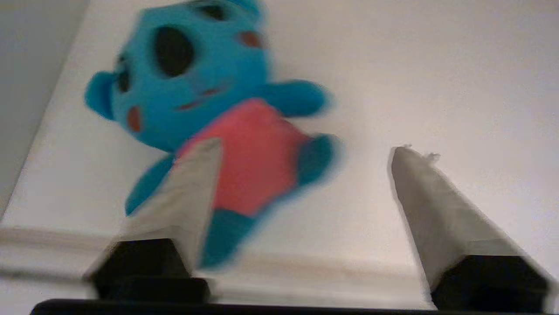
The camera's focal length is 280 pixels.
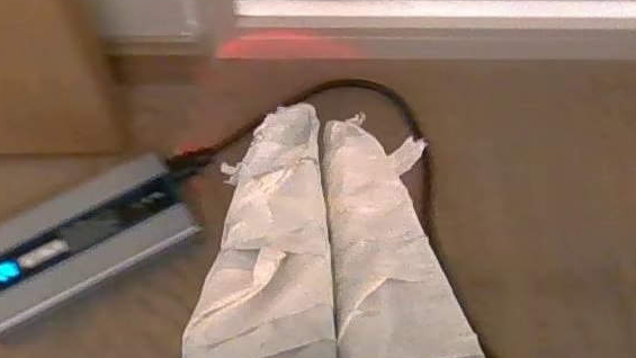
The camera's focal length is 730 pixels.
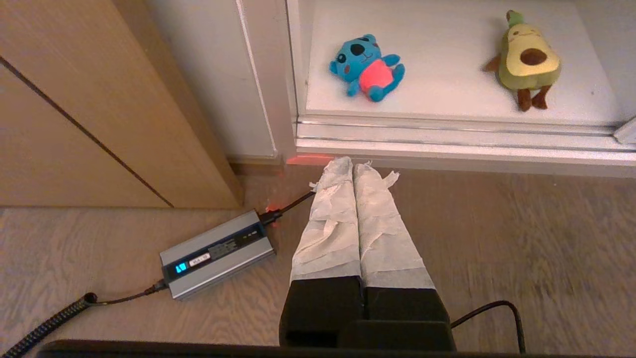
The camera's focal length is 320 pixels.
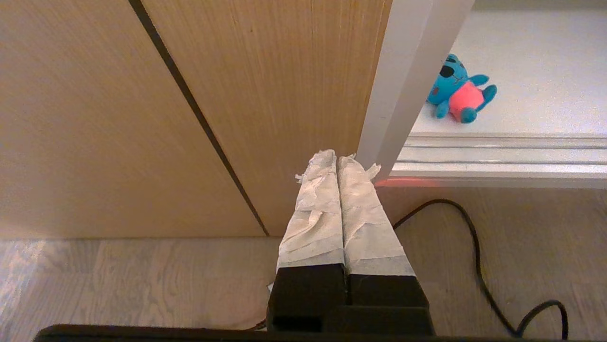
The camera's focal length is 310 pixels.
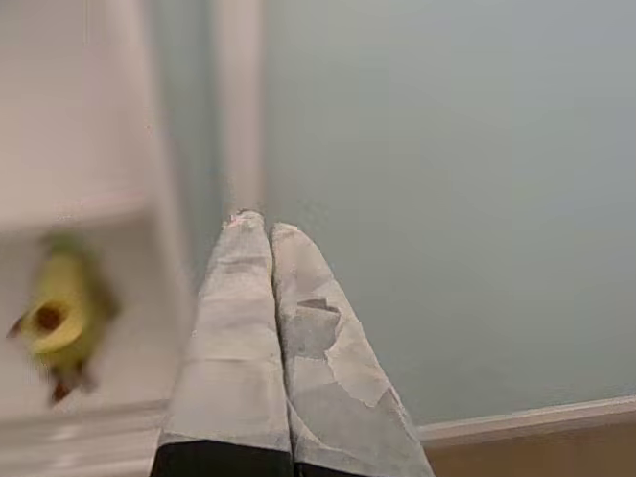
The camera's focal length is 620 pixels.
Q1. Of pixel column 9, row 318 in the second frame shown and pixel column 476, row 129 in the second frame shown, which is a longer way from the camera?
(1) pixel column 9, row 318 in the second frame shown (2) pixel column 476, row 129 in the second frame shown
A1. 2

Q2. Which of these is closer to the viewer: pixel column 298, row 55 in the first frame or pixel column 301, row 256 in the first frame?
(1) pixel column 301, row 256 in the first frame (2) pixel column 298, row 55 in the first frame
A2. 1

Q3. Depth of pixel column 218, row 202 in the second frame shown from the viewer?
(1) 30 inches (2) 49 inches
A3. 1

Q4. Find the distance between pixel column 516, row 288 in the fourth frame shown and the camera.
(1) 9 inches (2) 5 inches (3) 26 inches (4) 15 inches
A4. 3

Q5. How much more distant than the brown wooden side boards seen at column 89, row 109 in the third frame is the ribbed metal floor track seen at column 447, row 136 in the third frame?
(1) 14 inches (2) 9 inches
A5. 1

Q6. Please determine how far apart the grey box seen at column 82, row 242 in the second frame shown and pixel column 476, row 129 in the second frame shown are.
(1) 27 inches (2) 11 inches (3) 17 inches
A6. 3

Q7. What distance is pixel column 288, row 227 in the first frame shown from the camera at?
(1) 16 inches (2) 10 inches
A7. 2

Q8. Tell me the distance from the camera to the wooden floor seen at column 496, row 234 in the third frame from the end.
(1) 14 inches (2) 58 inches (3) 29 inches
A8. 3

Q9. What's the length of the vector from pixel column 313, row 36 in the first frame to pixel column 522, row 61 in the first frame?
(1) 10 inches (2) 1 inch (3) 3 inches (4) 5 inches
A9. 1

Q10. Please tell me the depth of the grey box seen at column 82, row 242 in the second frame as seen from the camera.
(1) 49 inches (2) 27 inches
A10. 2

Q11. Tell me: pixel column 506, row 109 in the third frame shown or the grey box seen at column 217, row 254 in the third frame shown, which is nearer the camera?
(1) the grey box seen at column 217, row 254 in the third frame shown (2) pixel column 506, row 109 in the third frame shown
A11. 1

